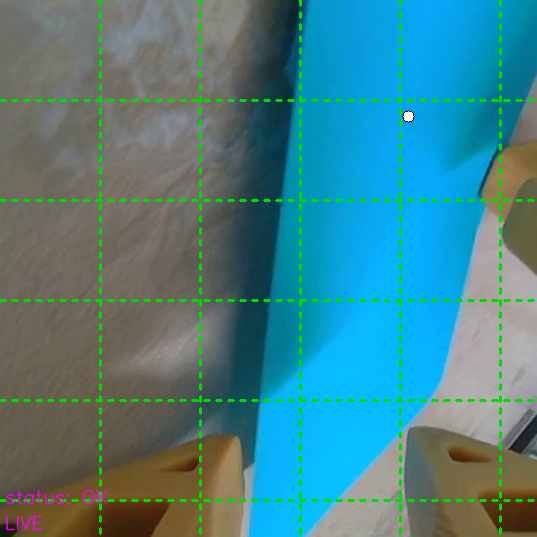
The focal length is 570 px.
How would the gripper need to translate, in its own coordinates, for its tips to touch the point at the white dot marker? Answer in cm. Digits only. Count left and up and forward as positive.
(-1.6, +4.7, +3.6)
